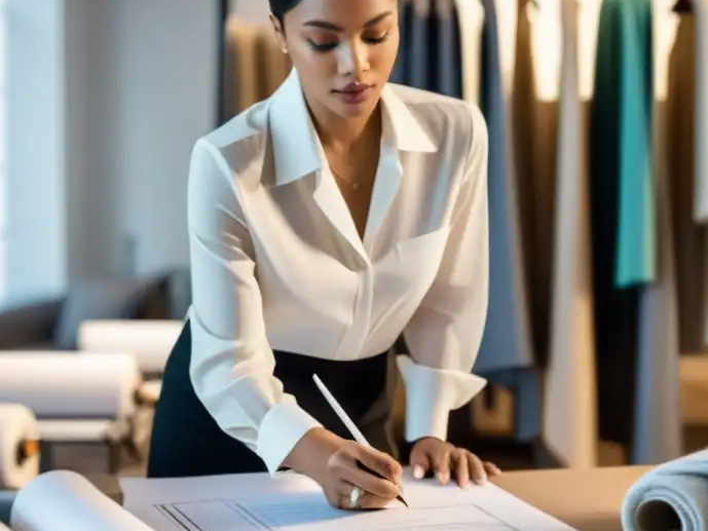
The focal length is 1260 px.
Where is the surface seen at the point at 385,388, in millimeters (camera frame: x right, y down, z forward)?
(36, 141, 1444)

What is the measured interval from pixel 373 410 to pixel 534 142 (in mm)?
1800

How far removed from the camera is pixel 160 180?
5286 mm

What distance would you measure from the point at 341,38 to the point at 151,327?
73.3 inches

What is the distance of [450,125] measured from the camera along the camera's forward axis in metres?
1.26

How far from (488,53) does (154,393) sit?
118 centimetres

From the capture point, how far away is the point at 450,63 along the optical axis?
10.1 ft

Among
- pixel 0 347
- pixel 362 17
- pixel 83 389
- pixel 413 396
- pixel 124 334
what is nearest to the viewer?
pixel 362 17

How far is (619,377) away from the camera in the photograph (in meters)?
3.10

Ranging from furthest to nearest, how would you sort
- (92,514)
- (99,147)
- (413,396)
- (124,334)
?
(99,147)
(124,334)
(413,396)
(92,514)

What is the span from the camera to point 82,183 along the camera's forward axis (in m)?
5.23

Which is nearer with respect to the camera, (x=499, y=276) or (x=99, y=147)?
(x=499, y=276)

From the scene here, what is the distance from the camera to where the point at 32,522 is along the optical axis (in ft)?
2.99

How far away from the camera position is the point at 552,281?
2991mm

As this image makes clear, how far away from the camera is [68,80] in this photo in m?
5.04

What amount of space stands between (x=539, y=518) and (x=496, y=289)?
1.93 m

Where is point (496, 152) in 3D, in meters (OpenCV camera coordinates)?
(0.34, -0.27, 2.96)

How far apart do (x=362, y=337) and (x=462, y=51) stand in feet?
6.46

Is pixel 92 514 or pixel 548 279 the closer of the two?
pixel 92 514

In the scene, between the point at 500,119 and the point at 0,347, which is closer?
the point at 500,119

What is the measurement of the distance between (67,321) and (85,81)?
4.86 ft

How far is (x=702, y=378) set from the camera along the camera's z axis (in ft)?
14.2

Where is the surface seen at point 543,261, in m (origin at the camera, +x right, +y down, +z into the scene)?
(0.47, -0.01, 3.10)
